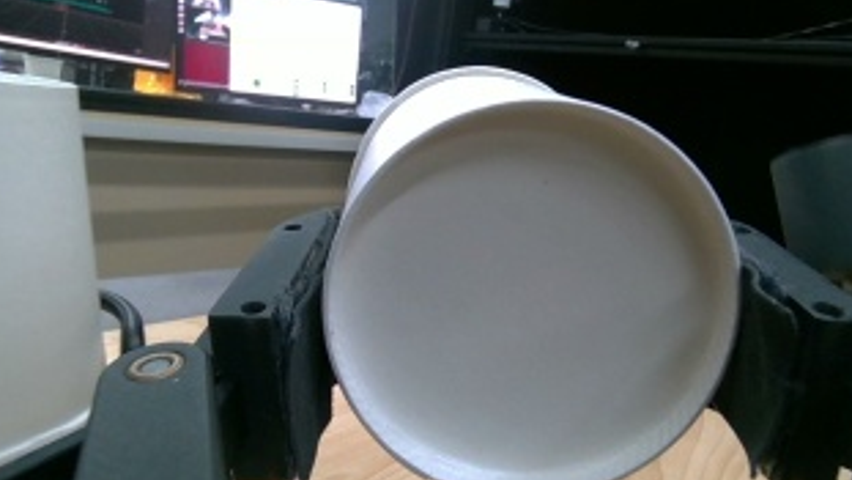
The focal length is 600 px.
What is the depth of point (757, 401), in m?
0.08
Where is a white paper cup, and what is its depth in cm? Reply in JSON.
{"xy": [532, 278], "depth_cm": 8.7}
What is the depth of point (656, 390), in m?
0.09
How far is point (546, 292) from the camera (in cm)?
8.7
